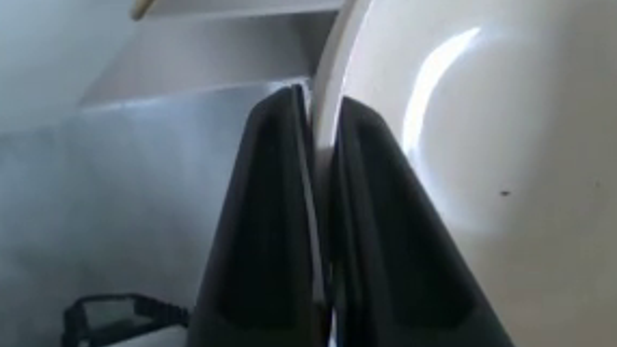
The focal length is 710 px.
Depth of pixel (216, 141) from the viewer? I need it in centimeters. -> Pixel (216, 141) sits about 106.0 cm away.
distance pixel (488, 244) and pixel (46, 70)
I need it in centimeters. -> Around 50.0 cm, point to point.
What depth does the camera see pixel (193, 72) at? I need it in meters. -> 0.908 m or so.
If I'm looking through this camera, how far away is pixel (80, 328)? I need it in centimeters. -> 74.9 cm from the camera.
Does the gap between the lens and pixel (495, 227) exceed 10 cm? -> yes
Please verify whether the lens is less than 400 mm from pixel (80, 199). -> no
